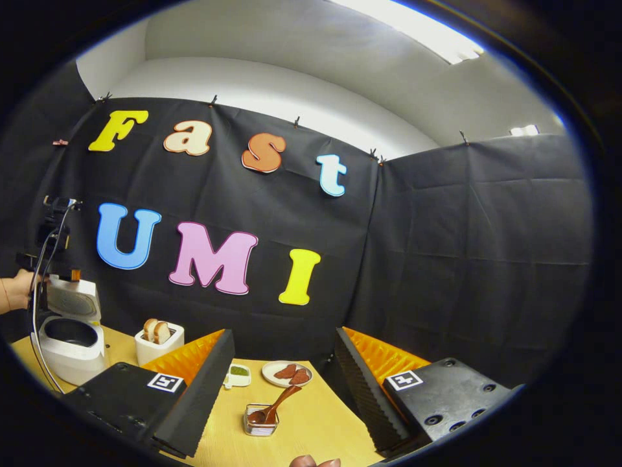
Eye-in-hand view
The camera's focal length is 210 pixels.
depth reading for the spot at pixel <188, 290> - 74 cm.
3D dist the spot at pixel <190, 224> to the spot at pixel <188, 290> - 33 cm.
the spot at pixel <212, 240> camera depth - 81 cm.
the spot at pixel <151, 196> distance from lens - 70 cm.
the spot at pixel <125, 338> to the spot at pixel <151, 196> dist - 73 cm.
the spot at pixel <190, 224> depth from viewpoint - 77 cm.
